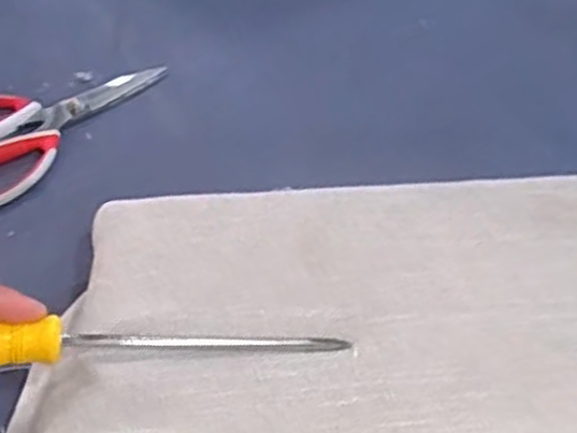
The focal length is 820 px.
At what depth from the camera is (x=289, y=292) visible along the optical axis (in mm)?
439

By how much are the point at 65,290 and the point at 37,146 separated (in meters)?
0.109

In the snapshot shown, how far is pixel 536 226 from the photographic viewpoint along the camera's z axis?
1.611 ft

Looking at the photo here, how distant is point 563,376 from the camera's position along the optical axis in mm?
433

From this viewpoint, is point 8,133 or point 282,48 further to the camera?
point 282,48

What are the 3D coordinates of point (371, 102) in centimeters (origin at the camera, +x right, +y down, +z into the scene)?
(6.1, -8.7, 63.4)

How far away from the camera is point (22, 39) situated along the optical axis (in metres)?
0.639

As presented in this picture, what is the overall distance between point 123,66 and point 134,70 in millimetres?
10

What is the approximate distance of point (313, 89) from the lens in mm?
631

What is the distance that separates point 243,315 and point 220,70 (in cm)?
26.6

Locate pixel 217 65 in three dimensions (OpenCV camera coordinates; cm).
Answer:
(-5.6, -11.9, 63.5)

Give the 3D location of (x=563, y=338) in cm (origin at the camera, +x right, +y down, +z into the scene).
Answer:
(14.0, 6.2, 44.7)

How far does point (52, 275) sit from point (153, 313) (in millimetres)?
136

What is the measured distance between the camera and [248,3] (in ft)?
2.183

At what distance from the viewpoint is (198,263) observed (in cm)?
44.4

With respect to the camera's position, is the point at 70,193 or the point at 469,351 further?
the point at 70,193

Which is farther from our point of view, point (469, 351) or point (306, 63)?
point (306, 63)

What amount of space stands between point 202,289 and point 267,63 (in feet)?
0.848

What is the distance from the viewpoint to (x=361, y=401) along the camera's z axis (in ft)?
1.349

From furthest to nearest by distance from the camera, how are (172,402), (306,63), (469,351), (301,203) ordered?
(306,63) → (301,203) → (469,351) → (172,402)

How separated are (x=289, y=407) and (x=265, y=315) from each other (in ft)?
0.165

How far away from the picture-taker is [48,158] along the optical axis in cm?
56.3

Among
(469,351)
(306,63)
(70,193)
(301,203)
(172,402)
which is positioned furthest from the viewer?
(306,63)
